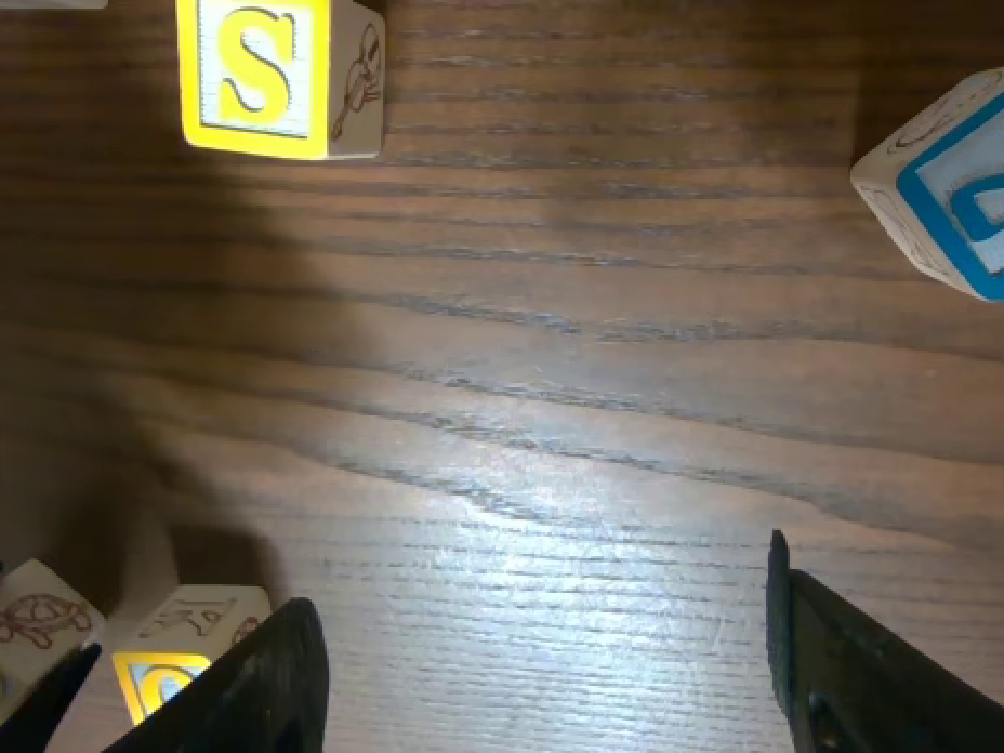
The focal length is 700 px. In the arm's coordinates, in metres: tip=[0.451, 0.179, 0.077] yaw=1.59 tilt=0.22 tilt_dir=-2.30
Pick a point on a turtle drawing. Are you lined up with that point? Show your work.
Turtle drawing: pixel (42, 615)
Spot straight below the gripper: (583, 434)
Error right in the picture ≈ -0.157 m
Error up in the picture ≈ -0.063 m
Picture right, in the arm's axes = (cos(yaw), sin(yaw)) = (cos(1.59), sin(1.59)) = (-0.019, 1.000)
Picture up, in the arm's axes = (-sin(yaw), cos(yaw)) = (-1.000, -0.019)
Move = error right · picture right + error up · picture up = -0.157 · (-0.019, 1.000) + (-0.063) · (-1.000, -0.019) = (0.066, -0.156) m
New position = tip + move = (0.451, 0.179) + (0.066, -0.156) = (0.517, 0.023) m
Length of the move = √(0.066² + (-0.156)²) = 0.169 m
Lined up (within 0.02 m)? 0.169 ≥ 0.02, so no
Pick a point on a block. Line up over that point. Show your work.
Block: pixel (282, 57)
Spot straight below the gripper: (583, 434)
Error right in the picture ≈ -0.053 m
Error up in the picture ≈ 0.082 m
Picture right, in the arm's axes = (cos(yaw), sin(yaw)) = (cos(1.59), sin(1.59)) = (-0.019, 1.000)
Picture up, in the arm's axes = (-sin(yaw), cos(yaw)) = (-1.000, -0.019)
Move = error right · picture right + error up · picture up = -0.053 · (-0.019, 1.000) + 0.082 · (-1.000, -0.019) = (-0.081, -0.055) m
New position = tip + move = (0.451, 0.179) + (-0.081, -0.055) = (0.370, 0.124) m
Length of the move = √((-0.081)² + (-0.055)²) = 0.098 m
Lined up before the move (within 0.02 m)? 0.098 ≥ 0.02, so no
